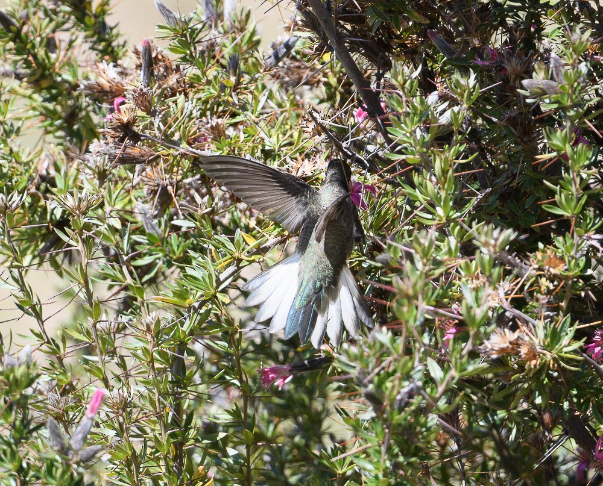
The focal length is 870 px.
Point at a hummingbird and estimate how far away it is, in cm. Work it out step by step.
Position in the image: (316, 255)
Edges: (269, 166), (337, 345)
Size in pixels = sqrt((337 - 269)**2 + (345 - 166)**2) = 191 px
Actual size ~ 11.3 cm
Depth = focal length * actual size / size in pixels = 870 * 11.3 / 191 = 51.5 cm
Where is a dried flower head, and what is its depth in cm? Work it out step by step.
Position in the image: (122, 152)
Edges: (90, 149), (155, 156)
Size in pixels = sqrt((155 - 90)**2 + (156 - 149)**2) = 65 px
Actual size ~ 3.7 cm
Depth = focal length * actual size / size in pixels = 870 * 3.7 / 65 = 49.5 cm
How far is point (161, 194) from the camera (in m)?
0.527
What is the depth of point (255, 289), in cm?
53.7
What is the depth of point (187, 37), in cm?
51.6
